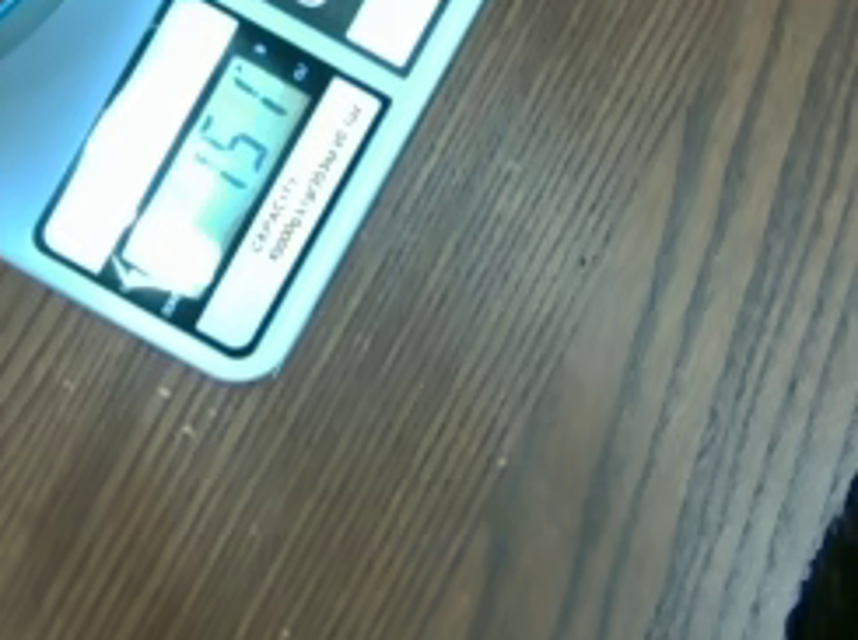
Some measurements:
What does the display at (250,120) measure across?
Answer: 19 millimeters
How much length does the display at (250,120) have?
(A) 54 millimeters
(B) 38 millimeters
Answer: A
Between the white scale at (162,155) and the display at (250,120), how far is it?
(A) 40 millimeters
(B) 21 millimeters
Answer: B
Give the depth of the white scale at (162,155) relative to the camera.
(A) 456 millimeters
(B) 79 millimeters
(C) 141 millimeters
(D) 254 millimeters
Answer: D
